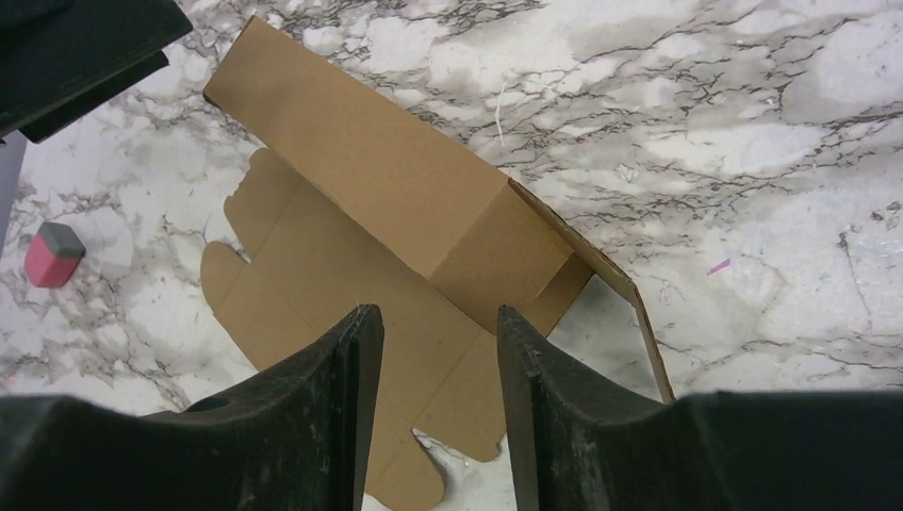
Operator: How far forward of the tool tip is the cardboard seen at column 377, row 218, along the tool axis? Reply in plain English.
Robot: Around 4.7cm forward.
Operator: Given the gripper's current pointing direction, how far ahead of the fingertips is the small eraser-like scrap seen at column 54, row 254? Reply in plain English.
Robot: 18.4cm from the fingertips.
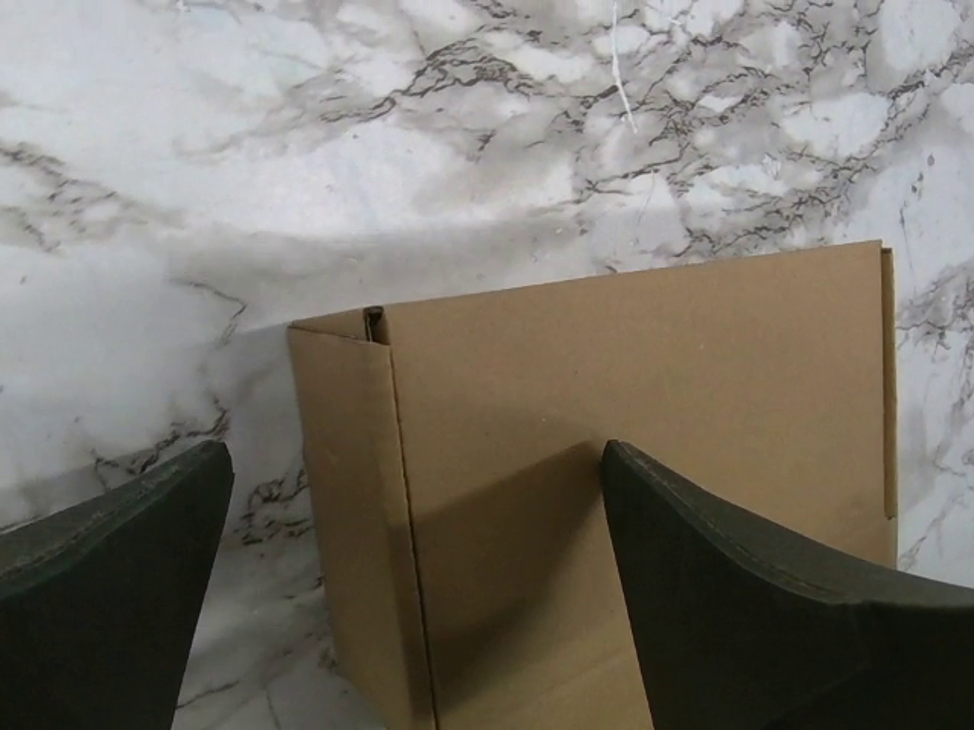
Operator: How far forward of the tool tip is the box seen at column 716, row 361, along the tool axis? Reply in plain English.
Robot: Around 2.8cm forward.
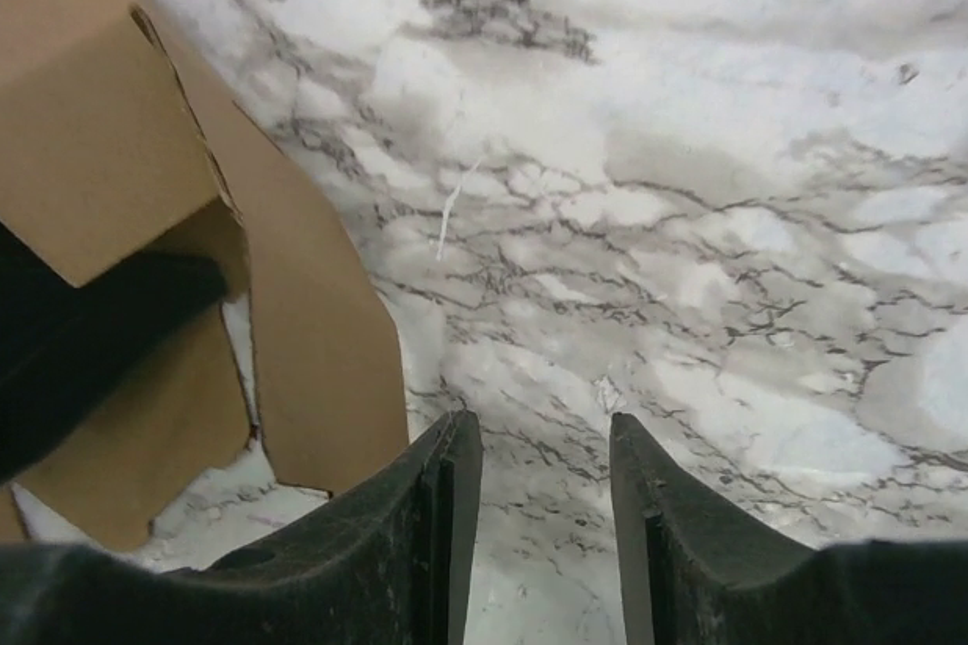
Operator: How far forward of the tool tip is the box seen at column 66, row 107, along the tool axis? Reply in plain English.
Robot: Around 4.4cm forward.
